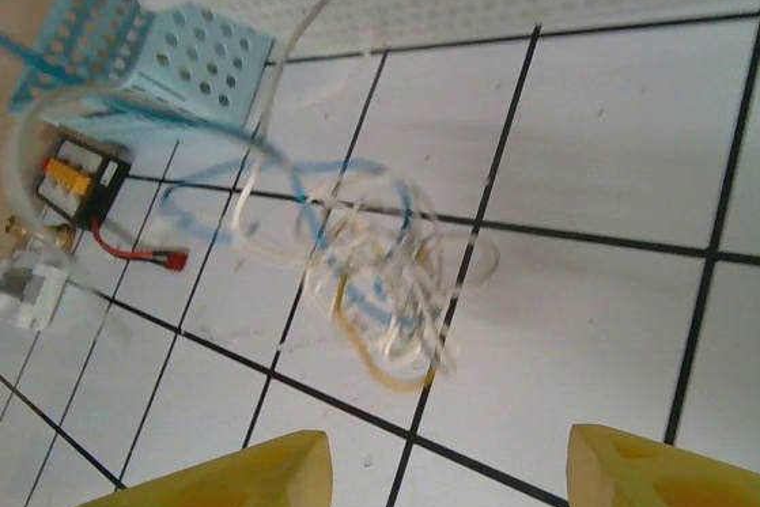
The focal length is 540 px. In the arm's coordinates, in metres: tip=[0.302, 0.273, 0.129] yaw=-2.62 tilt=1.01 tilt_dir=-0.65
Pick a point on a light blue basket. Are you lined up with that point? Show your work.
Light blue basket: at (197, 61)
Going straight down, the gripper lands at: (625, 479)
Gap right in the picture ≈ -0.215 m
Gap up in the picture ≈ 0.254 m
Picture right, in the arm's axes = (cos(yaw), sin(yaw)) = (cos(-2.62), sin(-2.62)) = (-0.867, -0.498)
Picture up, in the arm's axes = (-sin(yaw), cos(yaw)) = (0.498, -0.867)
Move = gap right * picture right + gap up * picture up = -0.215 * (-0.867, -0.498) + 0.254 * (0.498, -0.867) = (0.313, -0.113) m
Target = tip + move = (0.302, 0.273) + (0.313, -0.113) = (0.615, 0.160) m
Distance to move = sqrt(0.313^2 + (-0.113)^2) = 0.333 m
Lined up (within 0.02 m)? 0.333 >= 0.02, so no
